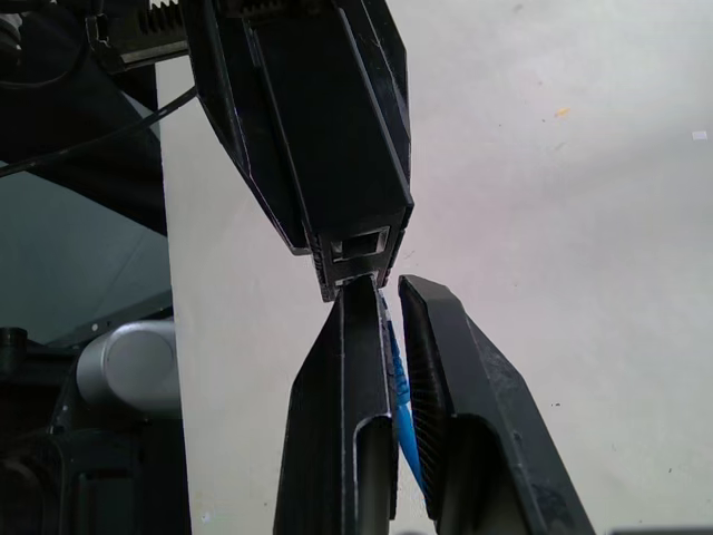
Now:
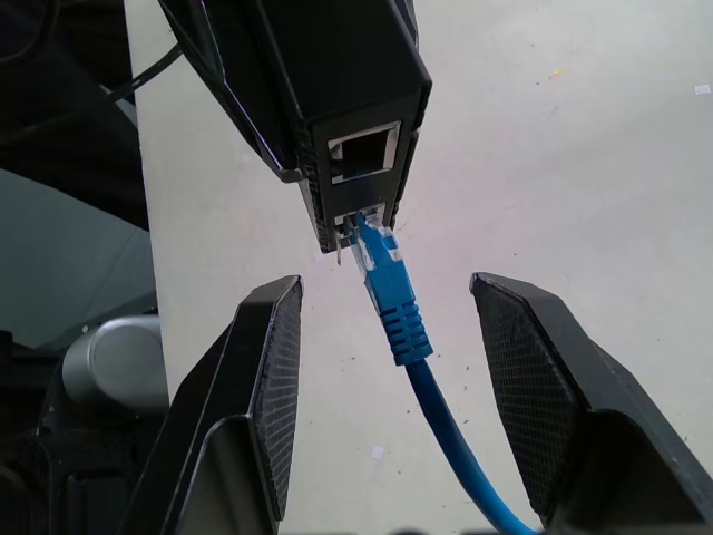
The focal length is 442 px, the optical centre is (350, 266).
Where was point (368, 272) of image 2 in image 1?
moved
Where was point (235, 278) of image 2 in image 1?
[250, 295]
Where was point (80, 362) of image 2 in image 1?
[94, 364]
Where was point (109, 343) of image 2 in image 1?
[123, 347]
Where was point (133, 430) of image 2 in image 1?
[141, 432]
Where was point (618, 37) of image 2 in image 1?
[622, 80]
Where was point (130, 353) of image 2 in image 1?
[142, 358]
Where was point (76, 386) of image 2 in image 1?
[89, 387]
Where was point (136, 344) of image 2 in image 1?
[149, 349]
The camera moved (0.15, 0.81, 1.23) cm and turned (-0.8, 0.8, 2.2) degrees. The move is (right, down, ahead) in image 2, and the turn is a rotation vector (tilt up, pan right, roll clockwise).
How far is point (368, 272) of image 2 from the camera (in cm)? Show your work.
Same point in image 1: it moved, so can't triangulate
Estimated depth ~ 8.9 cm
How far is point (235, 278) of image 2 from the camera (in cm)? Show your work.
Same point in image 1: (250, 295)
Lens distortion: small
Corrected for the turn = (250, 295) rotated by (0.8, -0.8, -2.2) degrees = (245, 293)
Disparity in y = 293 - 278 = 15 px
Pixels from centre = 293 - 266 = 27 px
Depth = (focal length * move down - pixels from centre * move ahead) / disparity = (442 * 0.81 - 27 * 1.23) / 15 = (358.02 - 33.21) / 15 = 324.81 / 15 = 21.7 cm
